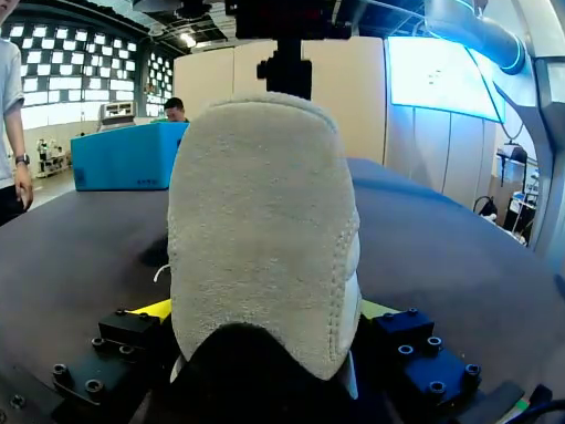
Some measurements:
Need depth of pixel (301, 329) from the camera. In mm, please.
Depth: 75mm.

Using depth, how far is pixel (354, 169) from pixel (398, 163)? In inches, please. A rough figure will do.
Approximately 66in.

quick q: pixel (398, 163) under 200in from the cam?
yes

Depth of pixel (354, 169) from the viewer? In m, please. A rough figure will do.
Its depth is about 0.70m.

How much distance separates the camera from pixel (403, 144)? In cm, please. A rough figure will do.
199cm.

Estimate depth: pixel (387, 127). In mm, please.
Roughly 1978mm.

